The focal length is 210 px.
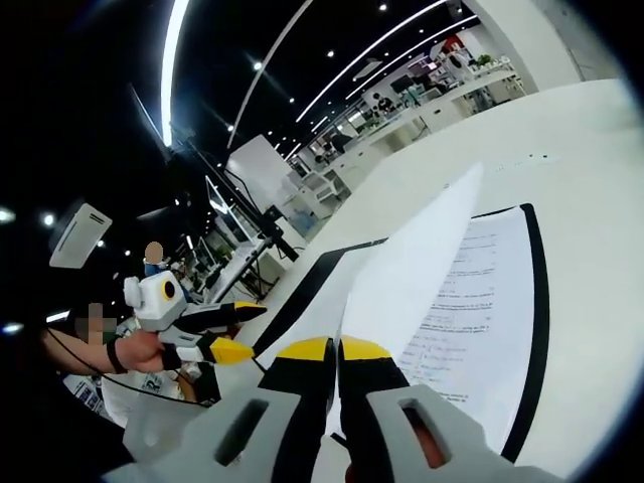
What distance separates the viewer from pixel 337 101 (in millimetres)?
4881

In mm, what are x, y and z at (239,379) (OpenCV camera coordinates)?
(-185, 273, 345)

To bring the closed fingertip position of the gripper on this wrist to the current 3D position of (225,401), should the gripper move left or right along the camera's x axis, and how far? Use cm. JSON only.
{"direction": "left", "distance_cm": 3.8}

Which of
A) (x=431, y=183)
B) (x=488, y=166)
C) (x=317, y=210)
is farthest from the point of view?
(x=317, y=210)

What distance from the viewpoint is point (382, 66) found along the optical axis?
4210 millimetres

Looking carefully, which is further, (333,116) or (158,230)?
(333,116)

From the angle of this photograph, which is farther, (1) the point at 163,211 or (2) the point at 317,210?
(2) the point at 317,210

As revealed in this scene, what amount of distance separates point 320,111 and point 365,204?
558.9 centimetres

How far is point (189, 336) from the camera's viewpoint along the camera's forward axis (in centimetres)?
19.6

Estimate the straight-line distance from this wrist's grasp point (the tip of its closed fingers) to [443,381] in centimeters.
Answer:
9.8

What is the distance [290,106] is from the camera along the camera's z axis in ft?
14.356

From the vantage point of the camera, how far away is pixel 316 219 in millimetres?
4187

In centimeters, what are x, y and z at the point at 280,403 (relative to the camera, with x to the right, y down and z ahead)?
(-1.6, 5.0, 5.3)

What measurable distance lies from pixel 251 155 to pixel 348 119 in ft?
9.103

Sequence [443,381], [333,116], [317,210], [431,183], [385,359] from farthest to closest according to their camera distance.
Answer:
[333,116] > [317,210] > [431,183] > [443,381] > [385,359]

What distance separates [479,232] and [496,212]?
0.049m

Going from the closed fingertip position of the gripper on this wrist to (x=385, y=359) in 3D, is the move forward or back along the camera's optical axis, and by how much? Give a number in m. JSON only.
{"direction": "back", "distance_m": 0.041}

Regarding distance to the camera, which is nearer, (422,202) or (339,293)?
(339,293)

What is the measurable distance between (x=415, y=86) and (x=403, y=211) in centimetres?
562.0

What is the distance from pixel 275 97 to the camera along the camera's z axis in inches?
145.88

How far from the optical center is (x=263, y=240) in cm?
58.2

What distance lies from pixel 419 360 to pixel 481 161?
0.417 meters

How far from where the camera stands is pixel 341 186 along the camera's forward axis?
3.291 metres

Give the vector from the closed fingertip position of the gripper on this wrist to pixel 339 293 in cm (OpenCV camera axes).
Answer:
(1.2, 1.8, 23.3)

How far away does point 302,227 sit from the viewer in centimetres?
409.2

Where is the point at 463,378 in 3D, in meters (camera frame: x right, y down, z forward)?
(0.103, 0.103, 0.117)

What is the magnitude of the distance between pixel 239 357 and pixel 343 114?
6.086 metres
